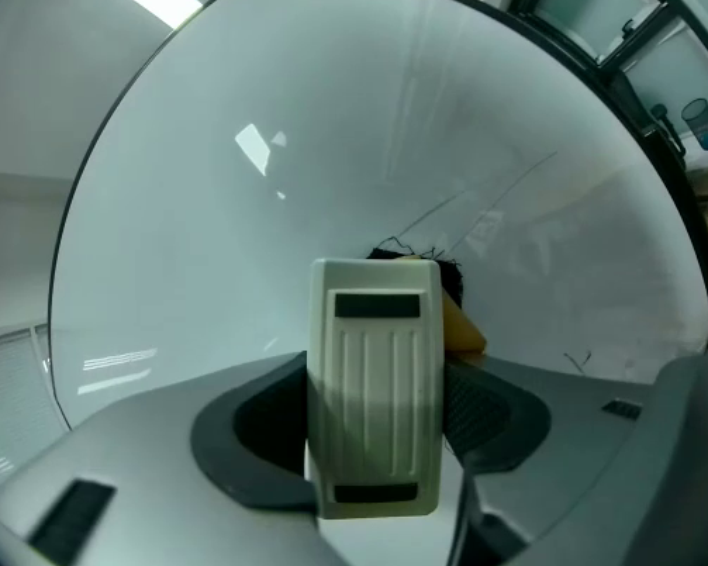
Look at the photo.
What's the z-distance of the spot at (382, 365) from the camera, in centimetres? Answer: 11.6 cm
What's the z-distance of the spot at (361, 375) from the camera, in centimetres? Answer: 11.5 cm
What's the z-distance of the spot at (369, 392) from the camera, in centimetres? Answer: 11.3 cm
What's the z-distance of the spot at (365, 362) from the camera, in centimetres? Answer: 11.6 cm
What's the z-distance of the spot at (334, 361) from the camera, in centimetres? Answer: 11.7 cm
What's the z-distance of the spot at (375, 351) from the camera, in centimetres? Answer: 11.7 cm
